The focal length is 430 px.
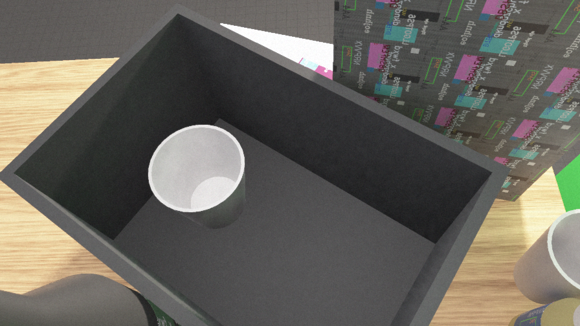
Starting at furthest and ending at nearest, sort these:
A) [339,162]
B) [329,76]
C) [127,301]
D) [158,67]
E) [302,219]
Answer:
1. [329,76]
2. [302,219]
3. [339,162]
4. [158,67]
5. [127,301]

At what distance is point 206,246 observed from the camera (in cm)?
45.2

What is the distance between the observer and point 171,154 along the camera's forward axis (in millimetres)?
425

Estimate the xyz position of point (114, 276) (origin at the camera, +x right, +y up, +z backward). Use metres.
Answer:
(-0.181, -0.118, -0.450)

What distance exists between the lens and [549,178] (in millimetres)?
465

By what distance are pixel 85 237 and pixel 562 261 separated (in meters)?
0.415

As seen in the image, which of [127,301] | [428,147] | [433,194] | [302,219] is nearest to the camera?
[127,301]

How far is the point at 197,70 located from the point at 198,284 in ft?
0.708

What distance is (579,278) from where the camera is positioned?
393mm

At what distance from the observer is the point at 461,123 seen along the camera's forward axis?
0.354m

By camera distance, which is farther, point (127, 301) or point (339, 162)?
point (339, 162)

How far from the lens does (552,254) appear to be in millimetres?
334

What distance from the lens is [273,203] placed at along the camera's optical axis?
0.469 metres

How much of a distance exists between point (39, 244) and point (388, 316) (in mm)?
374

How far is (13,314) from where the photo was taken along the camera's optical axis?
179 millimetres

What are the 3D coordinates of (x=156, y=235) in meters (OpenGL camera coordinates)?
(-0.141, -0.077, -0.462)

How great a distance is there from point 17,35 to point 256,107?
6.136 feet

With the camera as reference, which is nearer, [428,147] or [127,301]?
[127,301]

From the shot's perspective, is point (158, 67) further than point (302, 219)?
No

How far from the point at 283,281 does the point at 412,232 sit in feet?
0.459

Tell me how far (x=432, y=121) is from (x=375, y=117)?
0.069 m

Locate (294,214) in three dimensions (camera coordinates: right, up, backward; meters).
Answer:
(0.005, -0.055, -0.462)

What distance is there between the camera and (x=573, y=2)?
0.235 meters
